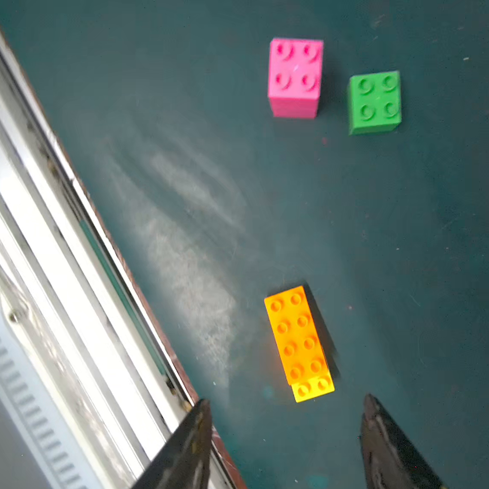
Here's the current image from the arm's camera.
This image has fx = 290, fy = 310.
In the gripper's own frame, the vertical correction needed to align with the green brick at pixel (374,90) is 9 cm up.
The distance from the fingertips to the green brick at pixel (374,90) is 20 cm.
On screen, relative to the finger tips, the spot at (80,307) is higher.
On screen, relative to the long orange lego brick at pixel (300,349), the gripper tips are lower.
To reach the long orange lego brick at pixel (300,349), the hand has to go right.
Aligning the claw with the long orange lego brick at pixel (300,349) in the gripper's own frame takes 2 cm right and 7 cm down.
